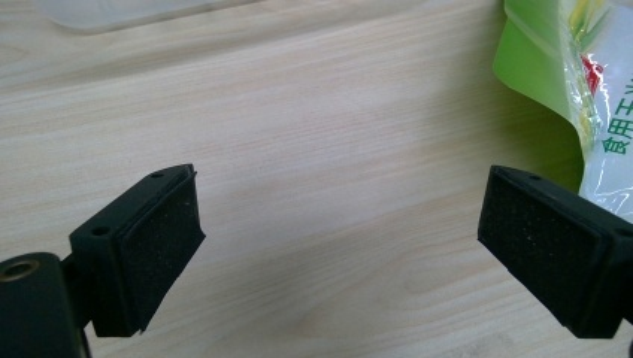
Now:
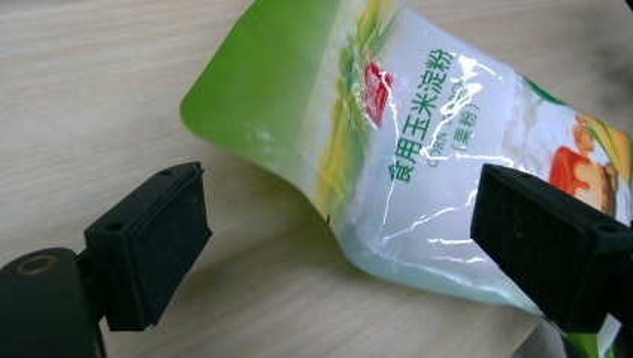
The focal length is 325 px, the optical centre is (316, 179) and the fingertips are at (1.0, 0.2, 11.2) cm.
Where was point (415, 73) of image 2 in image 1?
[629, 62]
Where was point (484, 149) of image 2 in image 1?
out of view
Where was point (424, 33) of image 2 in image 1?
out of view
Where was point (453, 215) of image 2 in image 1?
out of view
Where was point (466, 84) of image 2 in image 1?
out of view
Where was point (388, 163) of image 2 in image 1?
[602, 138]
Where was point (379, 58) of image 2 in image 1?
[589, 51]
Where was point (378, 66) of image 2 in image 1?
[587, 58]
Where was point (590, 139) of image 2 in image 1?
out of view
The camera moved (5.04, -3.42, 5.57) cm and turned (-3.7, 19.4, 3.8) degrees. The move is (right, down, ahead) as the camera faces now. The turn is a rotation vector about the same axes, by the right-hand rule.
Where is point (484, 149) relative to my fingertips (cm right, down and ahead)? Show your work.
Match in image 1: out of view, so can't triangulate
Depth ≈ 14.9 cm
Right of the camera = (x - centre x) × depth / focal length = (484 - 316) × 14.9 / 325 = 7.7 cm
Down from the camera = (y - centre y) × depth / focal length = (149 - 179) × 14.9 / 325 = -1.4 cm
Offset = (right, down, depth) - fingertips = (7.7, -1.4, 14.9) - (1.0, 0.2, 11.2) = (6.7, -1.6, 3.7) cm
Would the fingertips close on that exact spot? no
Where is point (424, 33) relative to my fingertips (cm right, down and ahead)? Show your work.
Match in image 1: out of view, so can't triangulate
Depth ≈ 16.9 cm
Right of the camera = (x - centre x) × depth / focal length = (424 - 316) × 16.9 / 325 = 5.6 cm
Down from the camera = (y - centre y) × depth / focal length = (33 - 179) × 16.9 / 325 = -7.6 cm
Offset = (right, down, depth) - fingertips = (5.6, -7.6, 16.9) - (1.0, 0.2, 11.2) = (4.6, -7.8, 5.7) cm
Would the fingertips close on that exact spot? no
